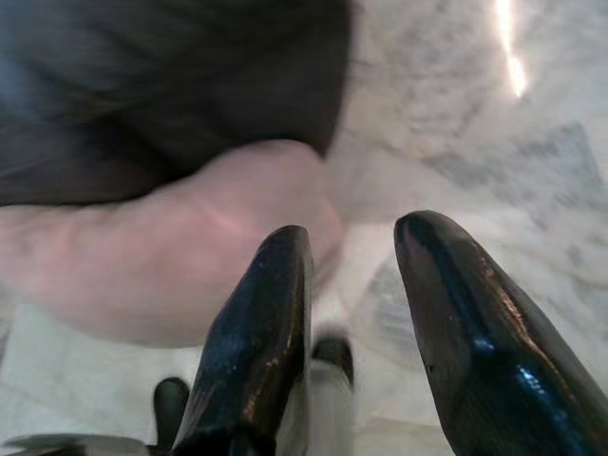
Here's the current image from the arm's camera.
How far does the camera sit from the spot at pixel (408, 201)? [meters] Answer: 0.664 m
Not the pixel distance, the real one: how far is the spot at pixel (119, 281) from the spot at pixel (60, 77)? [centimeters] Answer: 26.4 cm
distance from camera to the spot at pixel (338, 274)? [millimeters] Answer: 662 mm
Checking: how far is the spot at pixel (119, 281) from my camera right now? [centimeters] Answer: 42.1 cm
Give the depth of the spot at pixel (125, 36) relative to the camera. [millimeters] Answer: 189 mm
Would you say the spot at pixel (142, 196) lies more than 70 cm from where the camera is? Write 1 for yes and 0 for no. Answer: 0
